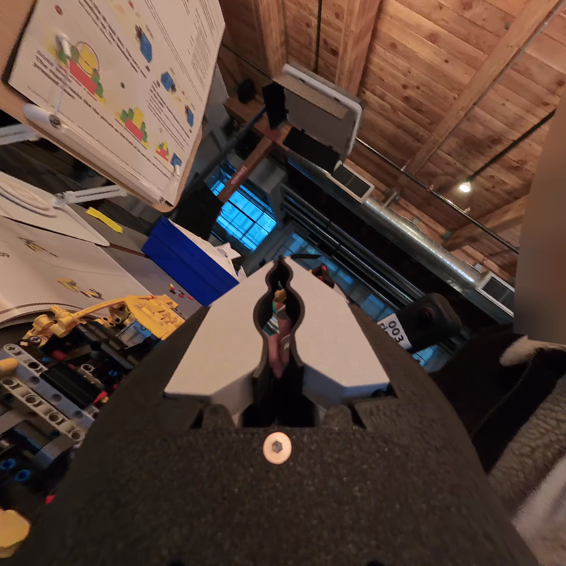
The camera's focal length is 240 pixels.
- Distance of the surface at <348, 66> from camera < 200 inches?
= Yes
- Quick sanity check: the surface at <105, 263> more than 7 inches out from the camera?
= Yes
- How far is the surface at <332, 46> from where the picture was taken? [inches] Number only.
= 112.4
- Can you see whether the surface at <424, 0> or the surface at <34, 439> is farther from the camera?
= surface at <424, 0>
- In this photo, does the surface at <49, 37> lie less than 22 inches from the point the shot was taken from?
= Yes
